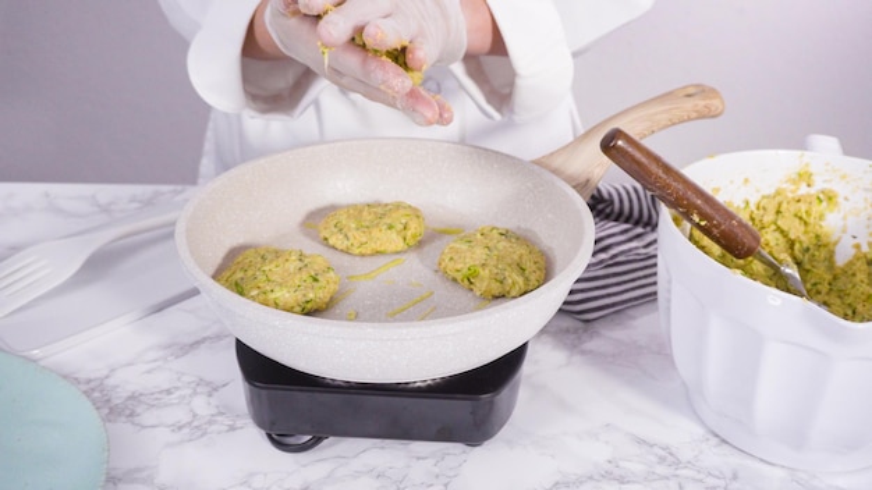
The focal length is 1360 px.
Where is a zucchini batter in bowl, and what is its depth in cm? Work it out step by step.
Position in the image: (803, 247)
Edge pixels: (726, 202), (871, 299)
Apparent size = sqrt((871 - 726)^2 + (299 - 202)^2) = 174 px
True size ≈ 12.3 cm
Depth = focal length * true size / apparent size = 1360 * 12.3 / 174 = 96.1 cm
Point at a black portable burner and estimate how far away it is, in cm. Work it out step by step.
Position in the image: (379, 404)
Edge pixels: (245, 401), (516, 401)
Apparent size = 516 - 245 = 271 px
True size ≈ 17.1 cm
Depth = focal length * true size / apparent size = 1360 * 17.1 / 271 = 85.8 cm
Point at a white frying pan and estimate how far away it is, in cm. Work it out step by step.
Position in the image: (406, 290)
Edge pixels: (201, 290), (719, 110)
Apparent size = sqrt((719 - 201)^2 + (290 - 110)^2) = 548 px
True size ≈ 39.1 cm
Depth = focal length * true size / apparent size = 1360 * 39.1 / 548 = 97.0 cm
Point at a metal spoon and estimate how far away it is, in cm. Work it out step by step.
Position in the image: (691, 203)
Edge pixels: (605, 134), (822, 306)
Apparent size = sqrt((822 - 605)^2 + (306 - 134)^2) = 277 px
True size ≈ 17.6 cm
Depth = focal length * true size / apparent size = 1360 * 17.6 / 277 = 86.4 cm
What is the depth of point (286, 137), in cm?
125.0
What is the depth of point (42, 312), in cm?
99.7
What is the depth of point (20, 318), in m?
0.989
